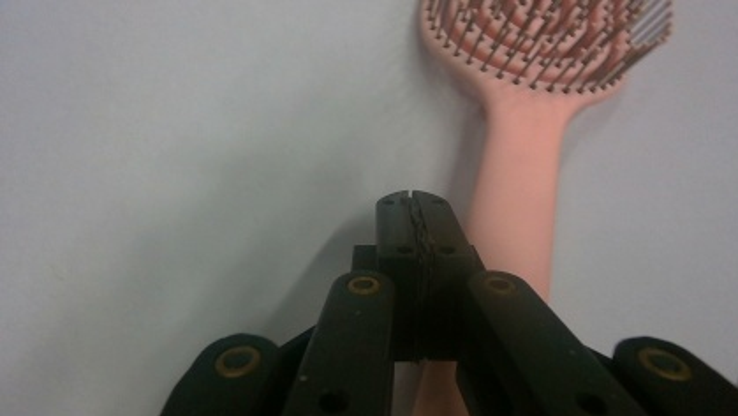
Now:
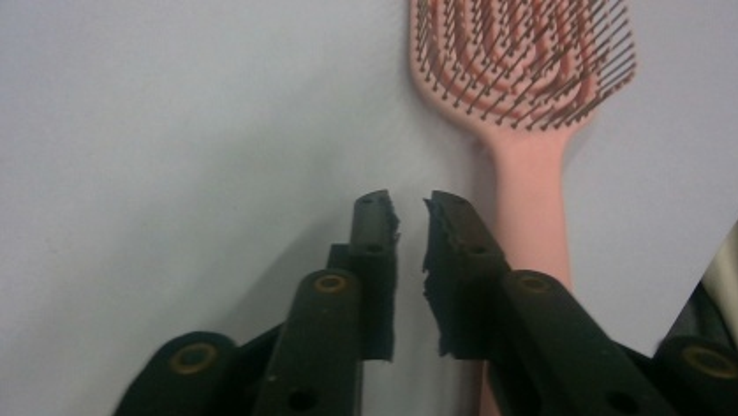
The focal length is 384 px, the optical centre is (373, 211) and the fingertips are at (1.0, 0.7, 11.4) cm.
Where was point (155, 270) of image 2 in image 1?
[169, 292]
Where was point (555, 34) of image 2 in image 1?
out of view
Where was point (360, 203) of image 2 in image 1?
[381, 204]
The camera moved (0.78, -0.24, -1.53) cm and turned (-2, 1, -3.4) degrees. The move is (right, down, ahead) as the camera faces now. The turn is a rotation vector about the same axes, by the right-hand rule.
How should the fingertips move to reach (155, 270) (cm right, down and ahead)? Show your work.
Match in image 1: (169, 292)
Lens distortion: small
Corrected for the turn = (169, 292) rotated by (2, -1, 3.4) degrees = (158, 266)
Disparity in y = 266 − 270 = -4 px, too small to triangulate
Depth ≈ 12.9 cm
Right of the camera = (x − centre x) × depth ÷ focal length = (155 − 373) × 12.9 ÷ 384 = -7.3 cm
Down from the camera = (y − centre y) × depth ÷ focal length = (270 − 211) × 12.9 ÷ 384 = 2.0 cm
From the fingertips = (right, down, depth) − fingertips = (-7.3, 2.0, 12.9) − (1.0, 0.7, 11.4) = (-8.3, 1.3, 1.5) cm
Between the fingers? no
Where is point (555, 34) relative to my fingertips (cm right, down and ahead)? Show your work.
Match in image 1: out of view, so can't triangulate
Depth ≈ 14.2 cm
Right of the camera = (x − centre x) × depth ÷ focal length = (555 − 373) × 14.2 ÷ 384 = 6.7 cm
Down from the camera = (y − centre y) × depth ÷ focal length = (34 − 211) × 14.2 ÷ 384 = -6.5 cm
From the fingertips = (right, down, depth) − fingertips = (6.7, -6.5, 14.2) − (1.0, 0.7, 11.4) = (5.7, -7.2, 2.8) cm
Between the fingers? no
